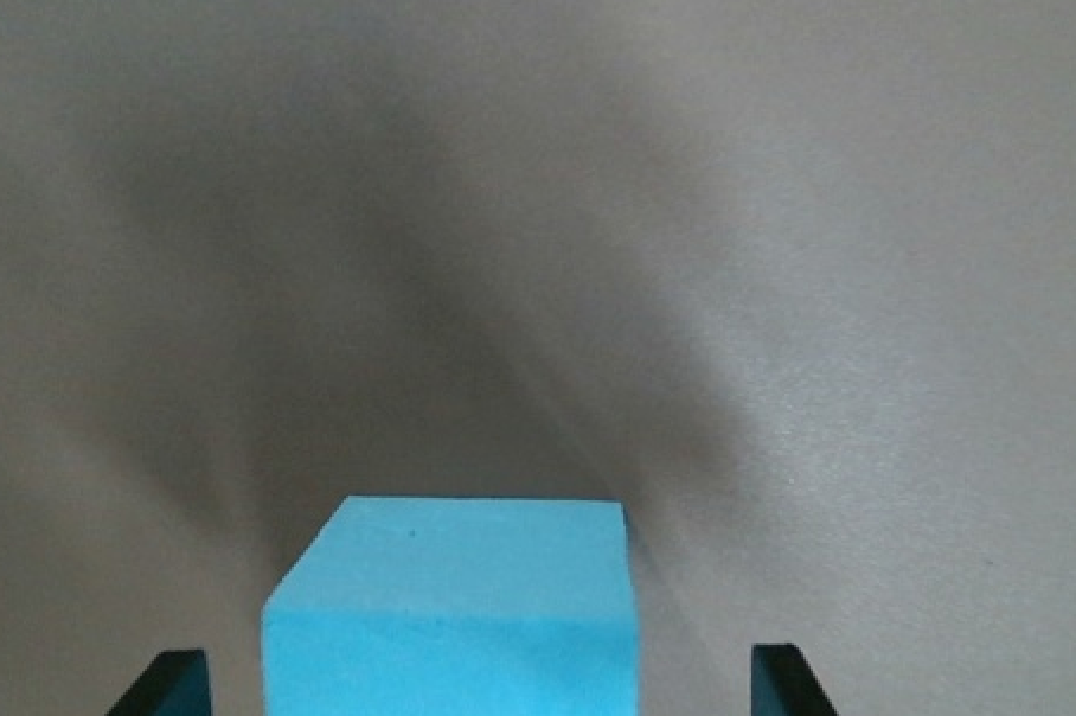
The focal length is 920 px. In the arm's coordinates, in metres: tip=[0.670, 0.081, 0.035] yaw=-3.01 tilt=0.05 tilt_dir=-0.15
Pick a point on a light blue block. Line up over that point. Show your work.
Light blue block: pixel (449, 688)
Spot straight below the gripper: (482, 657)
Offset right in the image ≈ -0.003 m
Offset up in the image ≈ 0.004 m
Image right, in the arm's axes = (cos(yaw), sin(yaw)) = (cos(-3.01), sin(-3.01)) = (-0.991, -0.131)
Image up, in the arm's axes = (-sin(yaw), cos(yaw)) = (0.131, -0.991)
Move = offset right * image right + offset up * image up = -0.003 * (-0.991, -0.131) + 0.004 * (0.131, -0.991) = (0.003, -0.004) m
Goal = tip + move = (0.670, 0.081) + (0.003, -0.004) = (0.673, 0.077) m
Length of the move = sqrt(0.003^2 + (-0.004)^2) = 0.005 m
Lined up before the move (within 0.02 m)? 0.005 < 0.02, so yes
